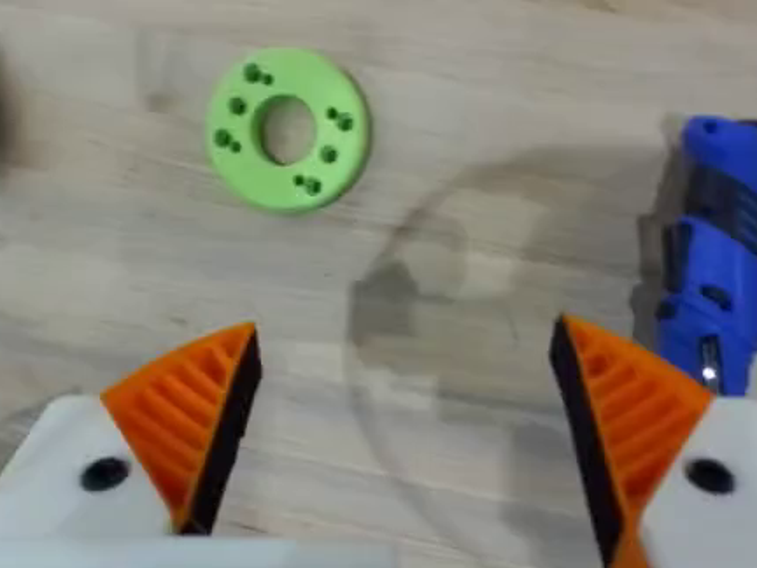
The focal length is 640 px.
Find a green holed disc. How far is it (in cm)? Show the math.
Pixel: (281, 72)
Endpoints: (288, 49), (288, 213)
Apparent size = 213 − 49 = 164 px
Physical size ≈ 8.7 cm
Depth = focal length × physical size ÷ apparent size = 640 × 8.7 ÷ 164 = 34.0 cm
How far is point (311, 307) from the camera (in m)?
0.383
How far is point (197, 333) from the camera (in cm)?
39.5
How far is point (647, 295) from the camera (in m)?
0.359
